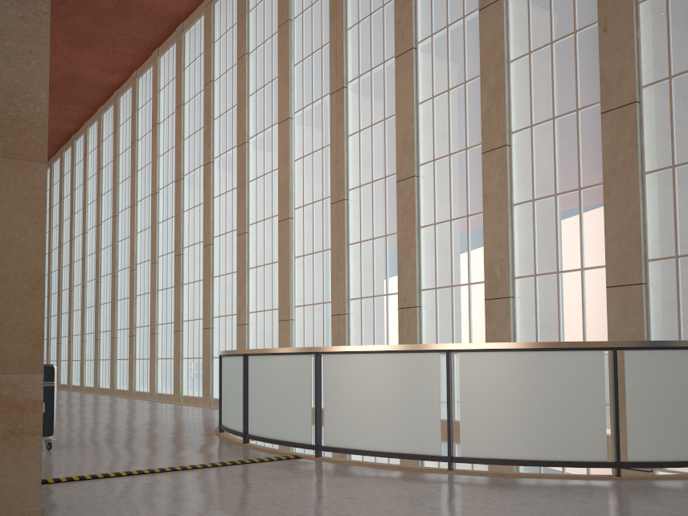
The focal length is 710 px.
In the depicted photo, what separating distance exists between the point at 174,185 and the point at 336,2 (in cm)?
1435

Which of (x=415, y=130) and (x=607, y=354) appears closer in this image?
(x=607, y=354)

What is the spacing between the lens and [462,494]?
313 inches

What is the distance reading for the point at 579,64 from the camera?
49.8ft

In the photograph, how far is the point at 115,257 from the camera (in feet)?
134

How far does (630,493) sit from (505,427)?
1.91 m

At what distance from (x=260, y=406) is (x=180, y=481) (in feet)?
11.6

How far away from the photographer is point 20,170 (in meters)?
7.04

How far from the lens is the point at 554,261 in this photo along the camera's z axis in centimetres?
1525

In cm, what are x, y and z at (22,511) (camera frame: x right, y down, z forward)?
(-303, 238, 659)

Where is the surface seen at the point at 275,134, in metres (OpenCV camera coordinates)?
(-2.48, -4.43, 26.22)

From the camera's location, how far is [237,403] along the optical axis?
1356 centimetres

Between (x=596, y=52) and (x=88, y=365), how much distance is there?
3854 centimetres

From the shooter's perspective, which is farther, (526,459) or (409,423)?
(409,423)

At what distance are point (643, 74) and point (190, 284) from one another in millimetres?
22556

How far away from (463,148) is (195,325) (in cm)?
1725

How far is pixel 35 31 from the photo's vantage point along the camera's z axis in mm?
7303

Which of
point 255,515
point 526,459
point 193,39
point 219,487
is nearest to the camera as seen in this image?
point 255,515

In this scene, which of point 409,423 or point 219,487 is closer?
point 219,487

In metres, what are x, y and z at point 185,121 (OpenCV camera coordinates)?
(-7.32, -6.25, 33.62)

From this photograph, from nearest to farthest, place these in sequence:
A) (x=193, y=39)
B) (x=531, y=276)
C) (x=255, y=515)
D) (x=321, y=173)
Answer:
(x=255, y=515), (x=531, y=276), (x=321, y=173), (x=193, y=39)

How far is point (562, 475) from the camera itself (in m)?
9.04

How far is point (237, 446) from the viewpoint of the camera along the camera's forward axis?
12.8 meters
